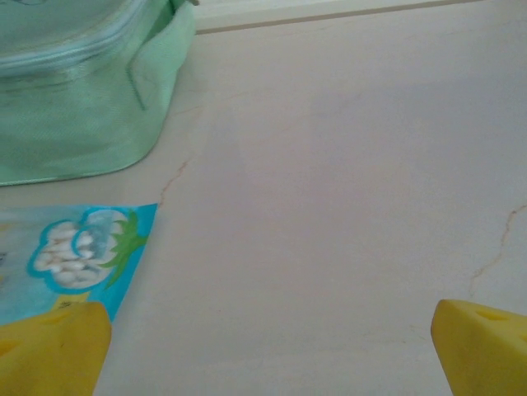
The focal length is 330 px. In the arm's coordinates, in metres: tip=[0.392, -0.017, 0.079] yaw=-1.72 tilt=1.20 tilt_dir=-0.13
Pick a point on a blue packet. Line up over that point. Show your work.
Blue packet: pixel (67, 256)
Where the gripper would land: (280, 376)
Gap right in the picture ≈ -0.113 m
Gap up in the picture ≈ 0.058 m
Picture right, in the arm's axes = (cos(yaw), sin(yaw)) = (cos(-1.72), sin(-1.72)) = (-0.149, -0.989)
Picture up, in the arm's axes = (-sin(yaw), cos(yaw)) = (0.989, -0.149)
Move = gap right · picture right + gap up · picture up = -0.113 · (-0.149, -0.989) + 0.058 · (0.989, -0.149) = (0.074, 0.103) m
Target = tip + move = (0.392, -0.017) + (0.074, 0.103) = (0.466, 0.086) m
Length of the move = √(0.074² + 0.103²) = 0.127 m
Already lined up (within 0.02 m)? 0.127 ≥ 0.02, so no
